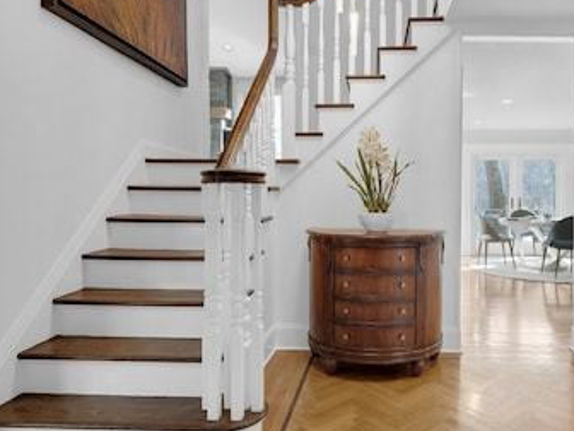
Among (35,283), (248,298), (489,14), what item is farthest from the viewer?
(489,14)

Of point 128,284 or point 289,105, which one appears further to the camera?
point 289,105

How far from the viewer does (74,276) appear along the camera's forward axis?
282 cm

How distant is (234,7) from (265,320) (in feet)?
13.8

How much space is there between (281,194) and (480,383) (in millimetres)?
1792

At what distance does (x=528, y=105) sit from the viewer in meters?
7.09

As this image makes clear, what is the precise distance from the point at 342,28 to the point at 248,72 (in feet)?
13.4

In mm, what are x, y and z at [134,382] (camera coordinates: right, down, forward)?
(-645, 725, 2314)

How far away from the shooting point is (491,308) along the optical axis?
15.0 ft

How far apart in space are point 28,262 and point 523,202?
9.30 meters

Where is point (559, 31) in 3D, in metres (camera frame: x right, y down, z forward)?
(1.84, -1.24, 3.06)

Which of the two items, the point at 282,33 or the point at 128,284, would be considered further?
the point at 282,33

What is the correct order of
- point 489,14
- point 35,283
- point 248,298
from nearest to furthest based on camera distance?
point 248,298 < point 35,283 < point 489,14

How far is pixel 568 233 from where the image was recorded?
6.00m

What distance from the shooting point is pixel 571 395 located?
2483 mm

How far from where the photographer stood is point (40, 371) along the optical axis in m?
2.38

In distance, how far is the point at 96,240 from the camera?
3.03 metres

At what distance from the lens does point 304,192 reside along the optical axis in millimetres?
3501

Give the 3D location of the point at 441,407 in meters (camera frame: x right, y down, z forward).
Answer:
(0.79, 0.97, 2.44)

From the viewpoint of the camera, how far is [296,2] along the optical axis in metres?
3.47

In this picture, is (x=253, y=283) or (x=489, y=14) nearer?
(x=253, y=283)

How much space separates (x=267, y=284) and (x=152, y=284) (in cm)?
82

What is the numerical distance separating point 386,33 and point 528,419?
2967 millimetres
